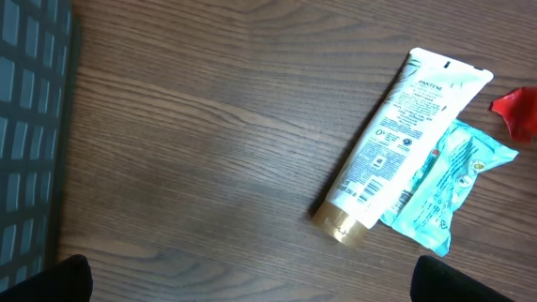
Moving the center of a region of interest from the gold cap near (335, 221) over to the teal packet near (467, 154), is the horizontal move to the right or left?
right

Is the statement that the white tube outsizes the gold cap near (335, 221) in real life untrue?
no

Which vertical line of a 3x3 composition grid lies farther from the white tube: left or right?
left

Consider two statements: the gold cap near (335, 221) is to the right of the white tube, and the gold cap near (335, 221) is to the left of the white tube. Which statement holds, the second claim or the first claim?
the second claim

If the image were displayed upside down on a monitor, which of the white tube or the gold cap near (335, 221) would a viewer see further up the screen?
the gold cap

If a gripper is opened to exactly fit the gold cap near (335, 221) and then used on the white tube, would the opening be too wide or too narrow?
too narrow

